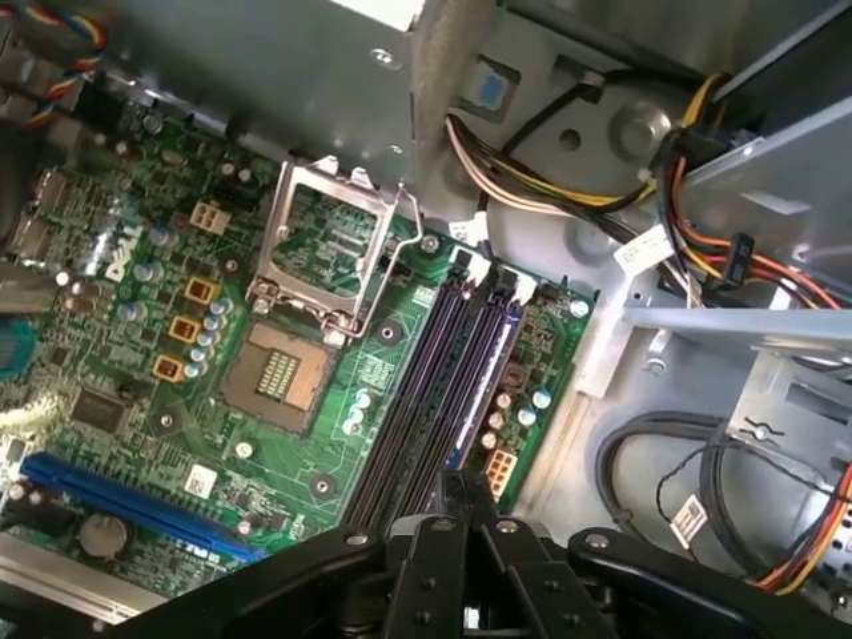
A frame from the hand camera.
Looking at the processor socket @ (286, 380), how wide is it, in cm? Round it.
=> ~4 cm
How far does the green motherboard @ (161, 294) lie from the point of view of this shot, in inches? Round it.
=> ~9 in
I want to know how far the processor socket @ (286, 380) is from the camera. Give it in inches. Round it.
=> ~9 in
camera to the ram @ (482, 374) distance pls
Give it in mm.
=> ~228 mm
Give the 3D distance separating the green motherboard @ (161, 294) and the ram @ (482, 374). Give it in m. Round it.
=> ~0.14 m
